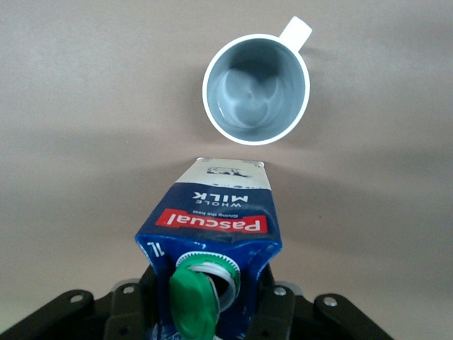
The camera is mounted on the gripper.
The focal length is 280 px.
> What's the left-right separation from the fingertips to the cup at (255, 88)?
4.0 cm to the right
> In 3D, how far are the fingertips from the milk at (212, 212)?
4.3 cm
> how far forward along the tool axis is the cup at (255, 88) relative to the finger tips
14.7 cm
